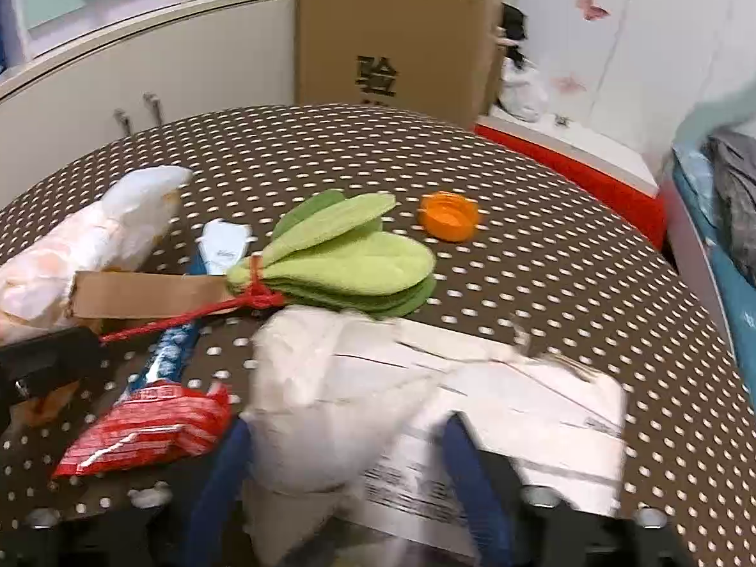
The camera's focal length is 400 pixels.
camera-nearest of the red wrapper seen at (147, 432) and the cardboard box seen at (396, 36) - the red wrapper
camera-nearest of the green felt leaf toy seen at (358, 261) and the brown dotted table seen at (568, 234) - the green felt leaf toy
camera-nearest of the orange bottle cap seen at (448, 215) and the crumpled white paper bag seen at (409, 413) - the crumpled white paper bag
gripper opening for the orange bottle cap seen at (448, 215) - 0.032 metres
